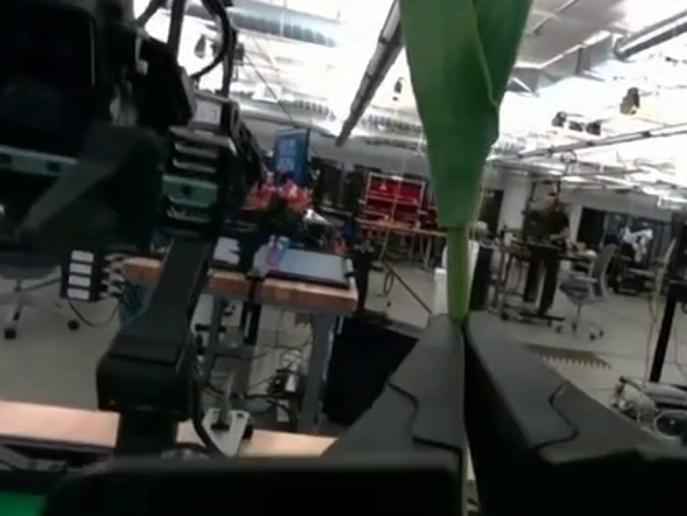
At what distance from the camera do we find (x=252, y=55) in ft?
17.743

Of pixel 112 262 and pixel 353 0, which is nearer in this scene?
pixel 112 262

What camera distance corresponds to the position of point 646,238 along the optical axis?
5.201 meters

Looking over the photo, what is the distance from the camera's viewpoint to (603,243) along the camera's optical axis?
5295mm

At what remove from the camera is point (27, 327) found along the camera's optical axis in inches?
134.34

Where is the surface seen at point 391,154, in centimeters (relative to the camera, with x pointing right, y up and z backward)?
(50.1, 106.6, -544.3)

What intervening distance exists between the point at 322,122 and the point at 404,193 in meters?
1.119

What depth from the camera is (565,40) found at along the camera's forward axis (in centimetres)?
474.1

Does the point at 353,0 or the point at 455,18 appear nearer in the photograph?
the point at 455,18

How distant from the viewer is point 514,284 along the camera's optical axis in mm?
5364

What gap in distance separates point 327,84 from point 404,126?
2.865 ft

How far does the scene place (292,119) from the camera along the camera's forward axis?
554.7cm

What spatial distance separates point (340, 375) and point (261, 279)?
106.9cm

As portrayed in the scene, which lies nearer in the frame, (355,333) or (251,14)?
(355,333)

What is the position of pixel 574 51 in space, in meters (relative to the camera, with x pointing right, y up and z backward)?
(2.223, 1.987, -4.900)

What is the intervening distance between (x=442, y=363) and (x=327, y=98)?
18.214 feet

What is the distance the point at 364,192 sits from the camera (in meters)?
5.414
